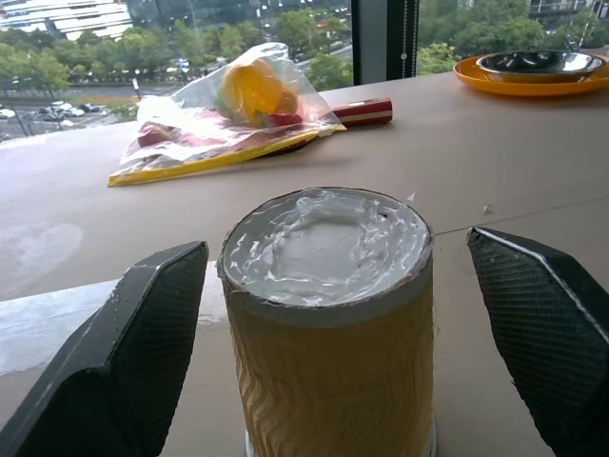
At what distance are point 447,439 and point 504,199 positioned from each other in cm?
19.6

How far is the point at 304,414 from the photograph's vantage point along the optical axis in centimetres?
8.7

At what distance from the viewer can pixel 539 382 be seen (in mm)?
70

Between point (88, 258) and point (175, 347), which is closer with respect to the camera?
point (175, 347)

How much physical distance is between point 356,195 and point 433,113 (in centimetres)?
37.6

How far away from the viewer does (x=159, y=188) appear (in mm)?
330

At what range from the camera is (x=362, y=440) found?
89 millimetres

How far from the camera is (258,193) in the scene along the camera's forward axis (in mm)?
302

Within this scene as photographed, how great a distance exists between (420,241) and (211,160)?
11.57 inches

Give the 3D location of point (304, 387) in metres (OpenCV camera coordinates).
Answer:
(0.000, 0.035, 0.082)

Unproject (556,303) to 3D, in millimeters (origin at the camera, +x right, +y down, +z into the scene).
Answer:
(44, 13, 66)

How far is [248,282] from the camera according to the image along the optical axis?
80 millimetres

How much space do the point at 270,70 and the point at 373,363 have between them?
0.365 meters

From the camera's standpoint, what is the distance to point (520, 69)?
0.509 meters

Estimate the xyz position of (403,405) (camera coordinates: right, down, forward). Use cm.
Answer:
(2.3, 4.2, 8.9)

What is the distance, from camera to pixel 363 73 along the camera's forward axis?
101.2 centimetres

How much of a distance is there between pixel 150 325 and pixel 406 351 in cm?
5.4

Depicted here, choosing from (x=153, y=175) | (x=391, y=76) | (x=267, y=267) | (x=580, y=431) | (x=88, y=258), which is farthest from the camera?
(x=391, y=76)

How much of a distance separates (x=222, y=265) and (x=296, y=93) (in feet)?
1.107

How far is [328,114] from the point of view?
38.3 centimetres

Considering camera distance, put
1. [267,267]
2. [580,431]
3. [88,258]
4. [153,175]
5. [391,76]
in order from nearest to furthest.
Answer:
[580,431] < [267,267] < [88,258] < [153,175] < [391,76]

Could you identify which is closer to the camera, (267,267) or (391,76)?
(267,267)

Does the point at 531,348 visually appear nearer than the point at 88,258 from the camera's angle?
Yes
